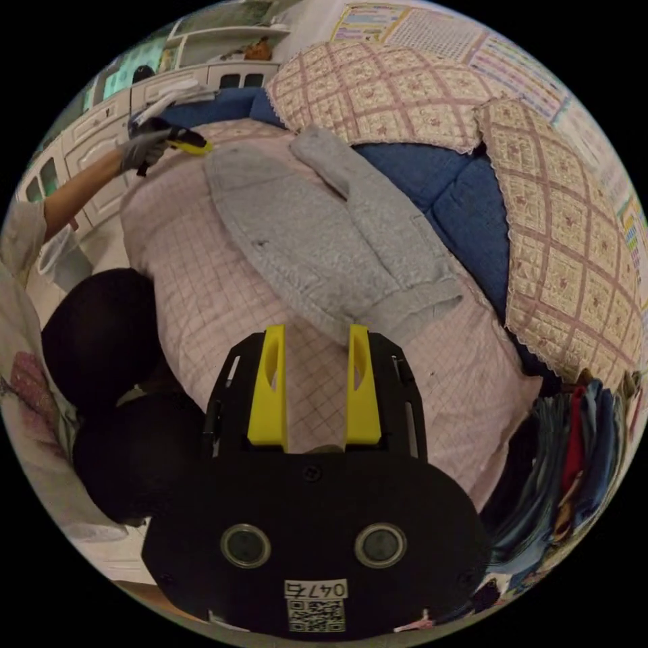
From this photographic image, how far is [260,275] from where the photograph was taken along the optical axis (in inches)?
11.68

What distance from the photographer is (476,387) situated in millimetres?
344

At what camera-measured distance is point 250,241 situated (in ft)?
1.00

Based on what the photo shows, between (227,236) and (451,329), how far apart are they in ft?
1.66

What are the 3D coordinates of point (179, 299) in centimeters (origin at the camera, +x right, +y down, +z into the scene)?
(-24.2, -4.8, 25.6)

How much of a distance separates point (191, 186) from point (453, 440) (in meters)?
0.84

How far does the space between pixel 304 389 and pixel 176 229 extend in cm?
40.2

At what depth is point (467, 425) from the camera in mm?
301

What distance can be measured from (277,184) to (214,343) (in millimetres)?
410

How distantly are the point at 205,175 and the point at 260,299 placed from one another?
444 mm

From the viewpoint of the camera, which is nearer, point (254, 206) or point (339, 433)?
point (339, 433)

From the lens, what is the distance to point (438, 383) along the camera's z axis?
31.5 centimetres

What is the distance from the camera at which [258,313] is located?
279 mm

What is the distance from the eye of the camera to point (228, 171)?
380mm

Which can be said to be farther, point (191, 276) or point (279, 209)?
point (279, 209)

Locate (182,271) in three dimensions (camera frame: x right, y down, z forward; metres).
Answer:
(-0.251, -0.100, 0.269)

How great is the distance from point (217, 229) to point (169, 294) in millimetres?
159

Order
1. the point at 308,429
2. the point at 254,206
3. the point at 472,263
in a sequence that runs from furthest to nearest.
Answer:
the point at 472,263 → the point at 254,206 → the point at 308,429

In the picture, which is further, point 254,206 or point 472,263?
point 472,263

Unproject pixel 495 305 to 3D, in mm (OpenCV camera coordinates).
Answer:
(557, -76, 471)

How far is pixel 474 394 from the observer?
33.5 cm

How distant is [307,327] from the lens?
11.40 inches

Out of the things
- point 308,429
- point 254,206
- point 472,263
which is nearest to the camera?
point 308,429
